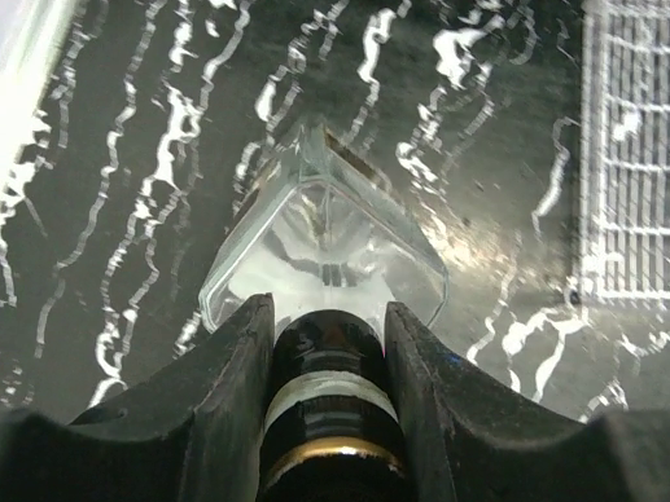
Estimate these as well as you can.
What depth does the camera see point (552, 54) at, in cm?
37.2 centimeters
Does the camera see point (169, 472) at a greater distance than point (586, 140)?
No
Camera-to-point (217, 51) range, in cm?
37.8 centimeters
